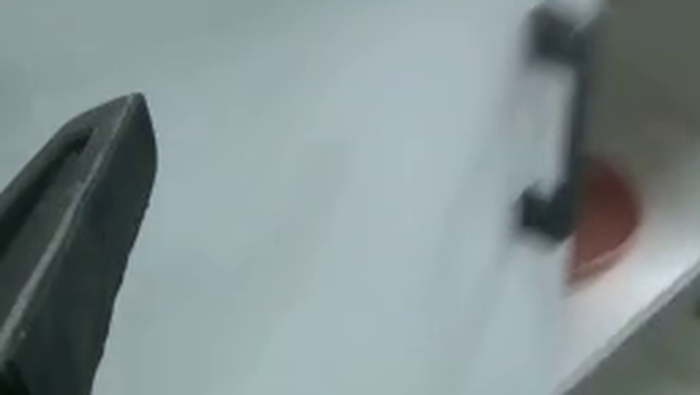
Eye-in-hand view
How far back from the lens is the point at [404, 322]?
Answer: The point at [404, 322] sits about 33 cm away.
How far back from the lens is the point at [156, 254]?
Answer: The point at [156, 254] sits about 23 cm away.
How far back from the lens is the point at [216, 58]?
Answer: The point at [216, 58] sits about 21 cm away.
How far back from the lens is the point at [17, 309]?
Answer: The point at [17, 309] sits about 9 cm away.
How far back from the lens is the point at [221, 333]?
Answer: The point at [221, 333] sits about 26 cm away.
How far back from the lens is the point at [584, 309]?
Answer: The point at [584, 309] sits about 57 cm away.
